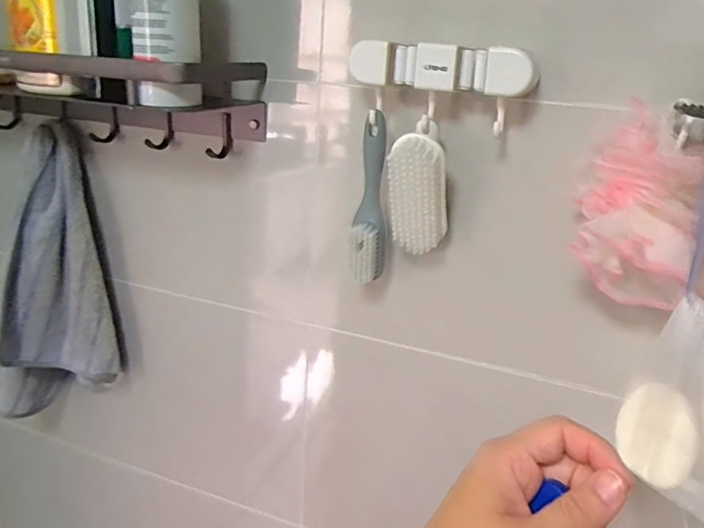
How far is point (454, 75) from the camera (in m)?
0.52
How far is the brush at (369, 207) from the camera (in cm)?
57.8
